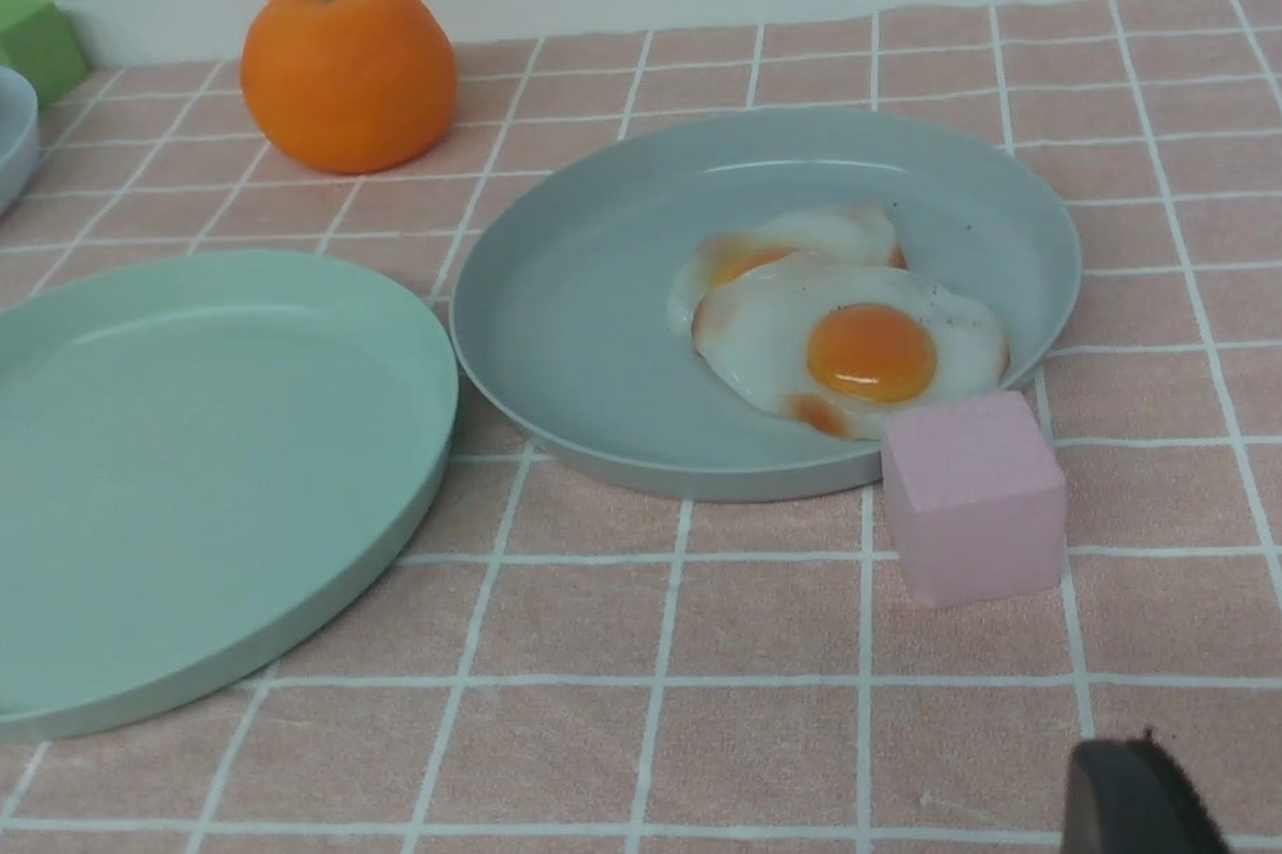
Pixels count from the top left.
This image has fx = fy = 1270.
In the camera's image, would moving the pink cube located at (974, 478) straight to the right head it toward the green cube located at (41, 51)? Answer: no
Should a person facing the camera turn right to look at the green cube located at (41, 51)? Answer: yes
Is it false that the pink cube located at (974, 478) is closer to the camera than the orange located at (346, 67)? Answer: no
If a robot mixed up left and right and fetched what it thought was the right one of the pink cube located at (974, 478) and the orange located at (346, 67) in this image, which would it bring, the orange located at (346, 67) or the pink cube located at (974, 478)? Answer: the orange
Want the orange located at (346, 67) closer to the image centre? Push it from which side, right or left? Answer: left
